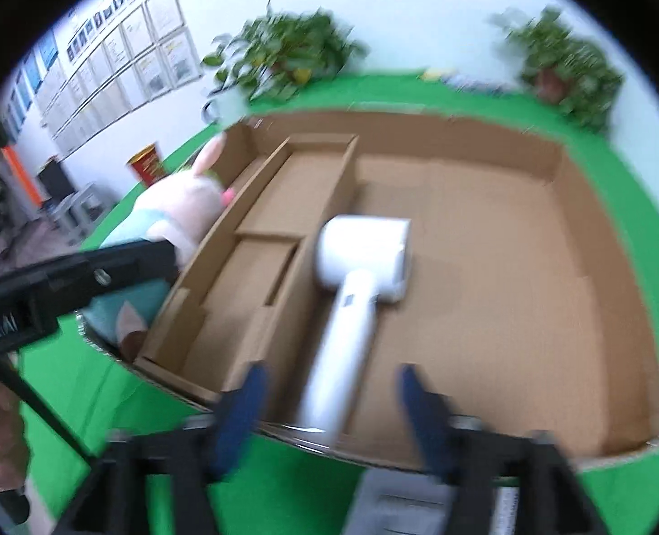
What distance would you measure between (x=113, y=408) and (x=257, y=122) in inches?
16.44

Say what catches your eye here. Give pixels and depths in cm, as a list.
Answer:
- white plastic hair dryer (357,293): 17.5 cm

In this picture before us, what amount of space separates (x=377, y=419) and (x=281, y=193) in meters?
0.204

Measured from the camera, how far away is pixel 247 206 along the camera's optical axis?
9.24 inches

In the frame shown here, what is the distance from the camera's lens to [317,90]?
74.6 centimetres

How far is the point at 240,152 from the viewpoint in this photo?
37.6 cm

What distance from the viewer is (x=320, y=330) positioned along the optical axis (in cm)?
19.4

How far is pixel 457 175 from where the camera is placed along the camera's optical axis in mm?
308

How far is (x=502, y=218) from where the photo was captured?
253mm

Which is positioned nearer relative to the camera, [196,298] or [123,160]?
[196,298]

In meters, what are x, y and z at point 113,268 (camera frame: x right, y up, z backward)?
(-0.126, 0.003, -0.127)

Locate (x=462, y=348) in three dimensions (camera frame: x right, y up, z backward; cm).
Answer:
(9.6, -5.6, -17.7)

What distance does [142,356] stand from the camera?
5.23 inches

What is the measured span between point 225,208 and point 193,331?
10.5 centimetres

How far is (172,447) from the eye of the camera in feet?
0.195

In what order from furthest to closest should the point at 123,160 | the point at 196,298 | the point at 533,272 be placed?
the point at 123,160 → the point at 533,272 → the point at 196,298

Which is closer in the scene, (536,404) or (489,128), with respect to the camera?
(536,404)

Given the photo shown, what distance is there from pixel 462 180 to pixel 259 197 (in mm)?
236
